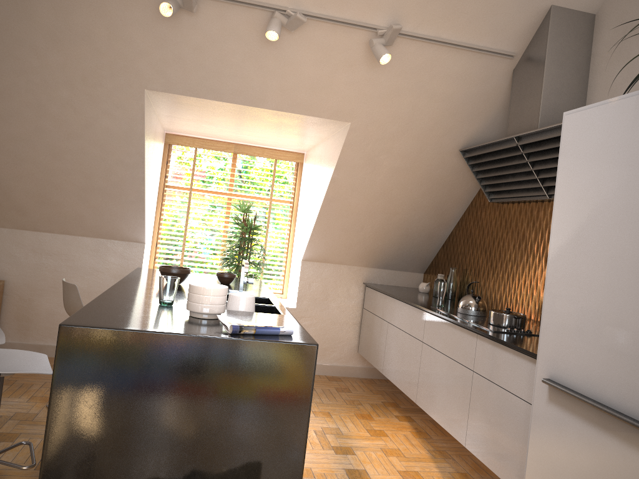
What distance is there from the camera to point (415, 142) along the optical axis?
4.21 meters

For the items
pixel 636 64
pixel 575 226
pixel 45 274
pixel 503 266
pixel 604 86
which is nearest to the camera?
pixel 575 226

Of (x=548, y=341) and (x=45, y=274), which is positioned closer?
(x=548, y=341)

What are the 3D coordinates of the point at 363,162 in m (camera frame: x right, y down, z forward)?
(0.35, -0.42, 4.34)

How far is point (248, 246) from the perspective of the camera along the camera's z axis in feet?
17.1

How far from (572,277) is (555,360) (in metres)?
0.34

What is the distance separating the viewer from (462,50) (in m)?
3.60

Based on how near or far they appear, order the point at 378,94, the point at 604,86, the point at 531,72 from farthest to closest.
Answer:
the point at 378,94
the point at 531,72
the point at 604,86

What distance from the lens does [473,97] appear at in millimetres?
3898

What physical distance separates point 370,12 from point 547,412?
2.41m

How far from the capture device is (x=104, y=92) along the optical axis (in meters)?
3.75

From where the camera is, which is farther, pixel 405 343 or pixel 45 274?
pixel 45 274

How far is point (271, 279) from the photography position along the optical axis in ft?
19.5

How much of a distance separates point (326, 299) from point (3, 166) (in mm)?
2986

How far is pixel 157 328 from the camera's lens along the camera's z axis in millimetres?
2200

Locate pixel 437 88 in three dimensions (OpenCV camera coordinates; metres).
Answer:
(0.81, -0.88, 3.83)

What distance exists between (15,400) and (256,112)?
2586 millimetres

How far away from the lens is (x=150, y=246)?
5581 mm

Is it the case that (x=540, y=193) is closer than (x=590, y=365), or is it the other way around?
(x=590, y=365)

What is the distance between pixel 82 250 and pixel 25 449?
219 cm

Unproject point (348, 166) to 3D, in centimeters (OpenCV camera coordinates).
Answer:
(23, -39, 438)

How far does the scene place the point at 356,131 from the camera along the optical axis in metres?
4.10

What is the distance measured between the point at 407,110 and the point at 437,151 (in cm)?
50
